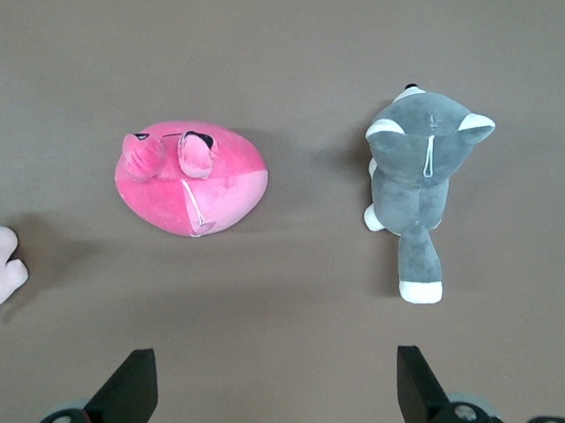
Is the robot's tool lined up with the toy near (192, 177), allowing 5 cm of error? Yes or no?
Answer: no
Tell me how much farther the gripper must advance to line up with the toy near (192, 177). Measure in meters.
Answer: 0.283 m from the fingertips.
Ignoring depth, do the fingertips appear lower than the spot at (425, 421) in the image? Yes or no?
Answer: No.
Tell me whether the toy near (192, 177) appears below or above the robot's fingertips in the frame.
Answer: The toy near (192, 177) appears above the robot's fingertips in the frame.
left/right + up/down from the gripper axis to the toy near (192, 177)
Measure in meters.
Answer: Go 0.106 m to the left and 0.058 m up.
